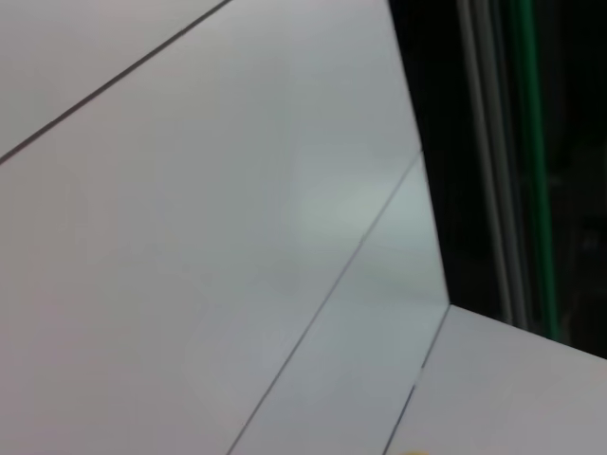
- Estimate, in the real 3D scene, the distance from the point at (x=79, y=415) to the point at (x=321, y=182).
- Straight line: 39.2 centimetres.
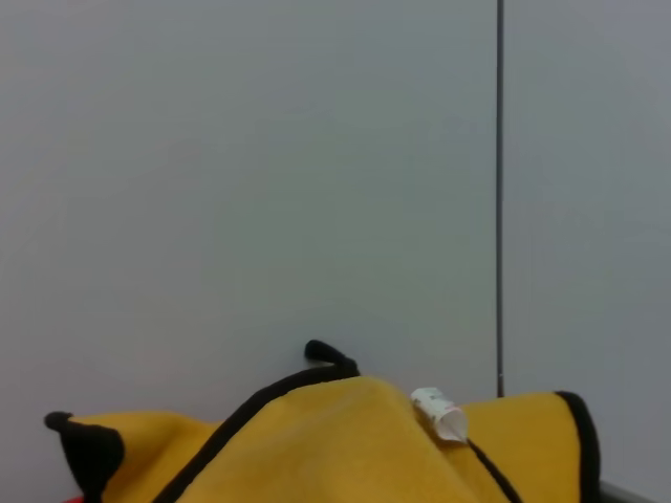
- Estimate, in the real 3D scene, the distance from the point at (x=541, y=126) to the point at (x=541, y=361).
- Straight line: 14.2 centimetres.
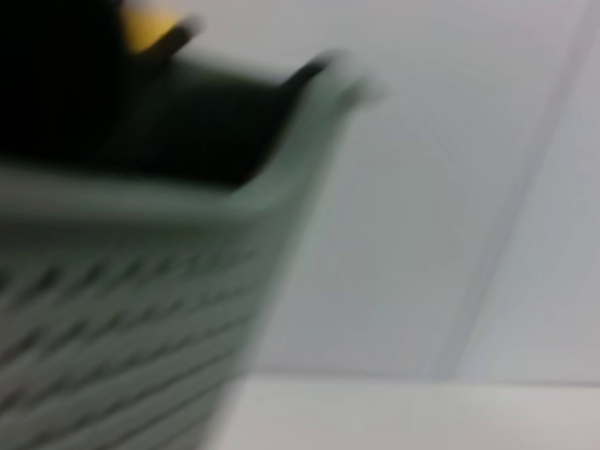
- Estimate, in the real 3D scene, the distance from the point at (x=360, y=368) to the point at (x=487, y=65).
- Straight line: 27.7 centimetres.
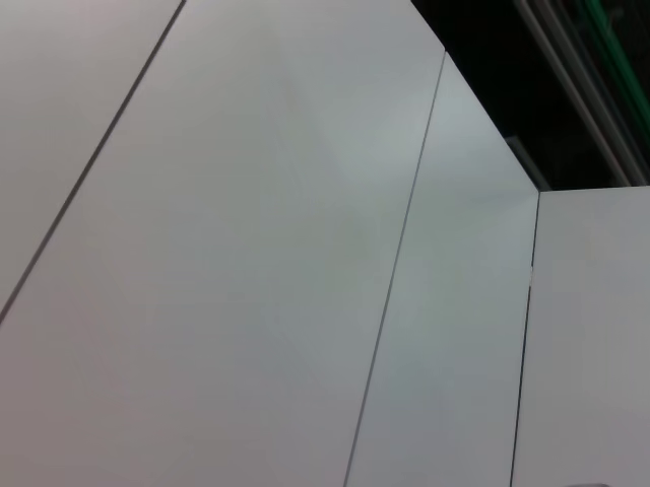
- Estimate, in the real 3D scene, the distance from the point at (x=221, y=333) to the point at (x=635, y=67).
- Straight line: 216.0 centimetres.
